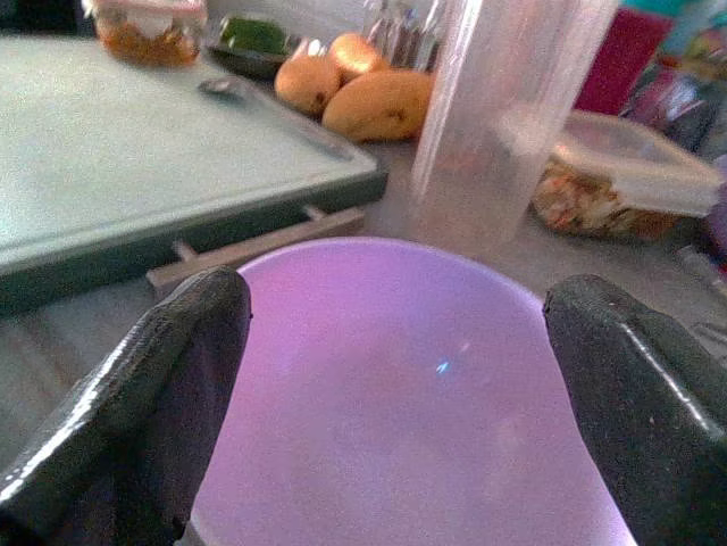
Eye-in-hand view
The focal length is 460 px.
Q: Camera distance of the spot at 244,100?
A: ~412 millimeters
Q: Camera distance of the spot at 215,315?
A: ~76 millimeters
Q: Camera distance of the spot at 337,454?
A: ~169 millimeters
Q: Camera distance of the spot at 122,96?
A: ~370 millimeters
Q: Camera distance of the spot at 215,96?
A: ~406 millimeters
